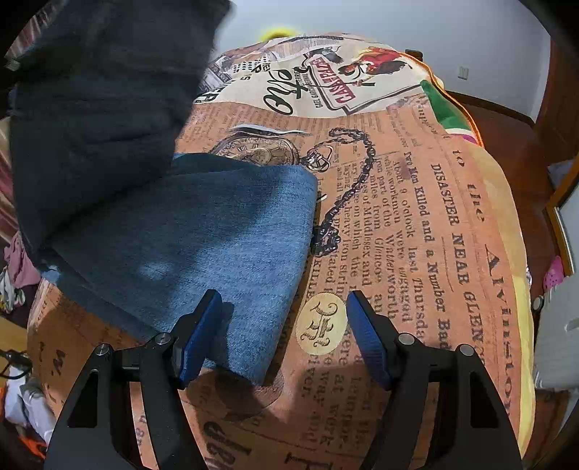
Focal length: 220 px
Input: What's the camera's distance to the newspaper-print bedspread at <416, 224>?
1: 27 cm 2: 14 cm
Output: 2
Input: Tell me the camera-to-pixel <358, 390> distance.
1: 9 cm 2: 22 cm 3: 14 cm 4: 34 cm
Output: 1
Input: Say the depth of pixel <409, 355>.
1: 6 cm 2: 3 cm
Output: 1
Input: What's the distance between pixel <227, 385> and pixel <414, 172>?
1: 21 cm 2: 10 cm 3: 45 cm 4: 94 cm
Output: 1
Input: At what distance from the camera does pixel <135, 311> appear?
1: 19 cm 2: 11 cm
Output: 2
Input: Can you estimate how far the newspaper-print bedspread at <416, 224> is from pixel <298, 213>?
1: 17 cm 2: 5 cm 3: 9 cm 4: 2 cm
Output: 3
